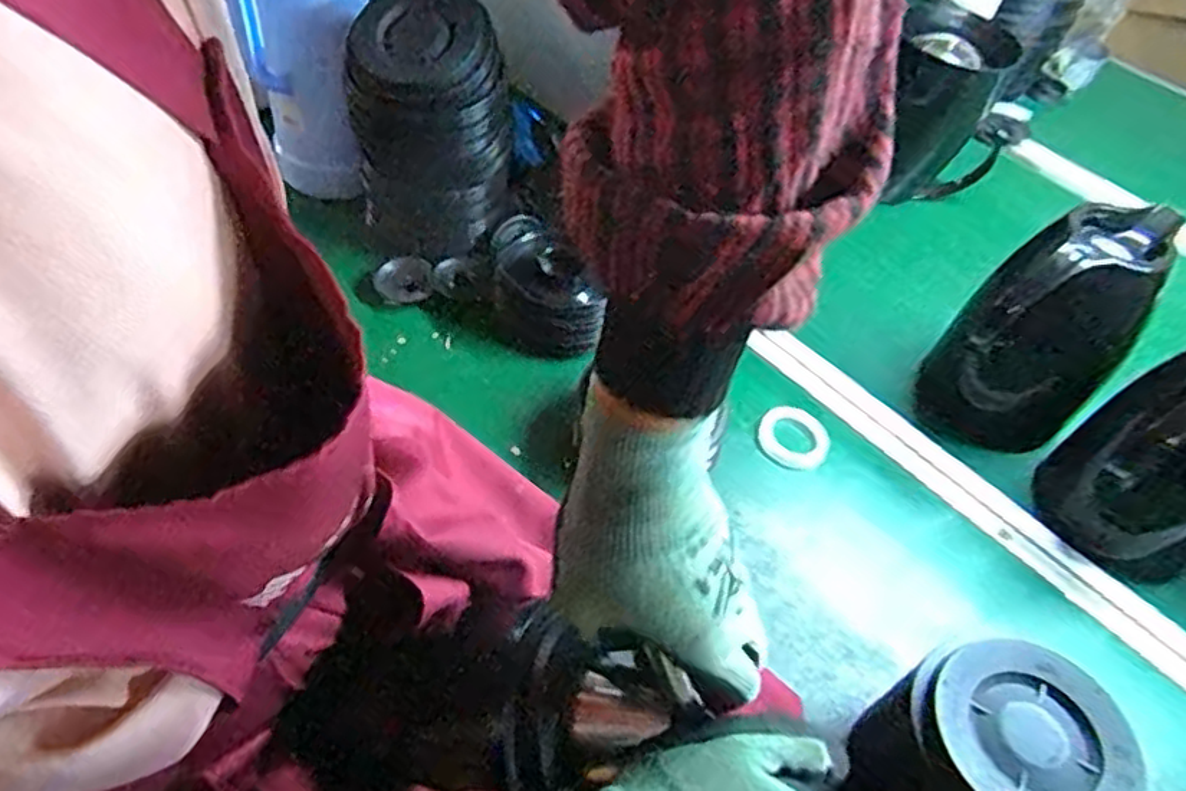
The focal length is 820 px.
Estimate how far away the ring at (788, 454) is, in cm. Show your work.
Edges: (755, 438), (829, 438)
True span: about 6.5 cm
Span in pixels = 829 - 755 = 74 px
Distance from the camera = focal length * true span / span in pixels = 820 * 6.5 / 74 = 72.0 cm
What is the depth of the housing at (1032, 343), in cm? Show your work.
Edges: (1165, 205), (953, 440)
True span: about 26.3 cm
Span in pixels = sqrt((1165 - 953)^2 + (440 - 205)^2) = 316 px
Distance from the camera = focal length * true span / span in pixels = 820 * 26.3 / 316 = 68.2 cm
